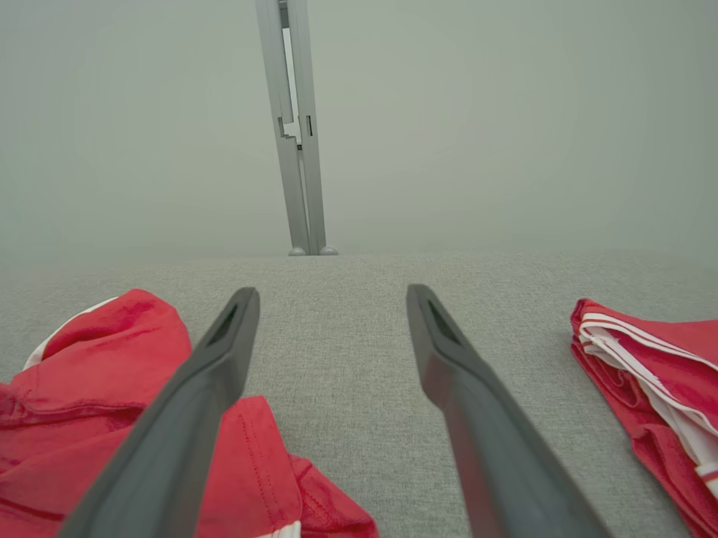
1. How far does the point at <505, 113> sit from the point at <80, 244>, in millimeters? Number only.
952
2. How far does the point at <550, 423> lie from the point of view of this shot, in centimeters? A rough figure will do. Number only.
25
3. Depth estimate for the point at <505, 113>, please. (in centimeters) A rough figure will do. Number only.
66
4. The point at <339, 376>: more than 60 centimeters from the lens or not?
no
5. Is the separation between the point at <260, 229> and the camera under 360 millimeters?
no
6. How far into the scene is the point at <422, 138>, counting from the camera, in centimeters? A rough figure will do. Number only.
68
